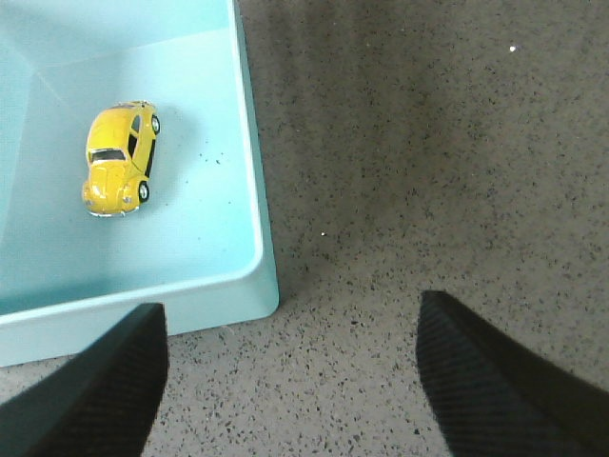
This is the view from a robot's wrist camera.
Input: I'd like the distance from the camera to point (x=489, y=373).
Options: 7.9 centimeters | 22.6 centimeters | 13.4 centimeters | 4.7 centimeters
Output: 7.9 centimeters
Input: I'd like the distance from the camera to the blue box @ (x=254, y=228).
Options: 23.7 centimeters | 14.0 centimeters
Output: 23.7 centimeters
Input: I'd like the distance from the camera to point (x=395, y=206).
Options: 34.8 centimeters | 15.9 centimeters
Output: 34.8 centimeters
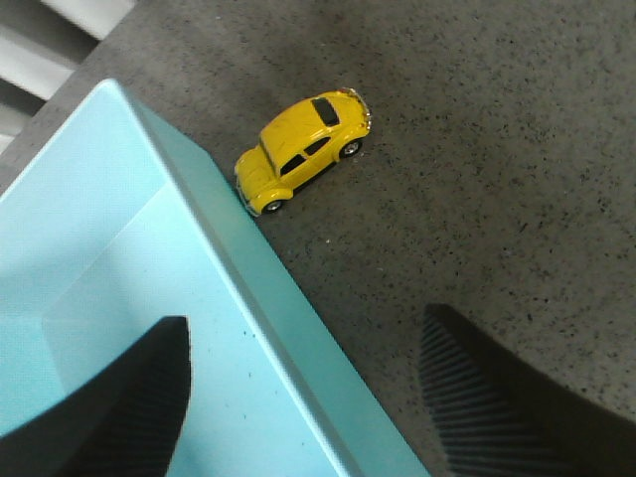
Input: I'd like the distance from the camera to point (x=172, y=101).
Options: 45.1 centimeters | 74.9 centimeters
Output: 45.1 centimeters
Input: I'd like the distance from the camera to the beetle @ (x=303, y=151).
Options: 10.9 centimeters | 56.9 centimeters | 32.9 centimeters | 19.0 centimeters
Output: 32.9 centimeters
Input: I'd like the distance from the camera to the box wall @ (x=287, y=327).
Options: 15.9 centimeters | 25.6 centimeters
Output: 25.6 centimeters
